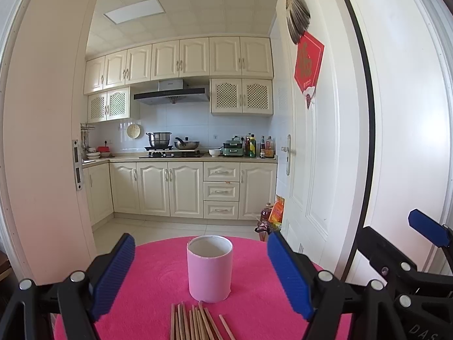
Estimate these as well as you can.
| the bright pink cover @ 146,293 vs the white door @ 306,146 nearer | bright pink cover |
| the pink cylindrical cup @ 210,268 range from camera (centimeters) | 29.9 |
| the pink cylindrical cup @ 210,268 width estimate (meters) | 0.075 |
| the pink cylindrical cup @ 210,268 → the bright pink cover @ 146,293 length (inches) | 5.9 |
